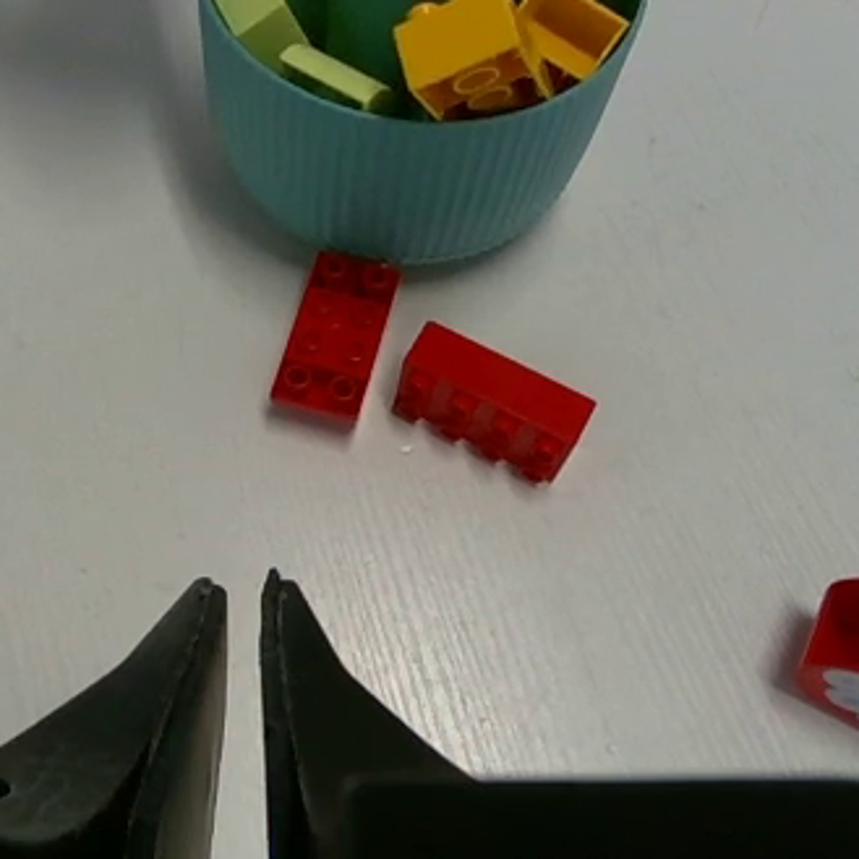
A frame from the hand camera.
After a 180-degree roll of the camera about its lens axis, is the small green brick near (249, 3) pictured to the left or right of the orange lego near (463, 50)?
(A) right
(B) left
Answer: A
Compared with the orange lego near (463, 50), which side edge of the frame is the small green brick near (249, 3) closer to, right or left?
(A) left
(B) right
Answer: A
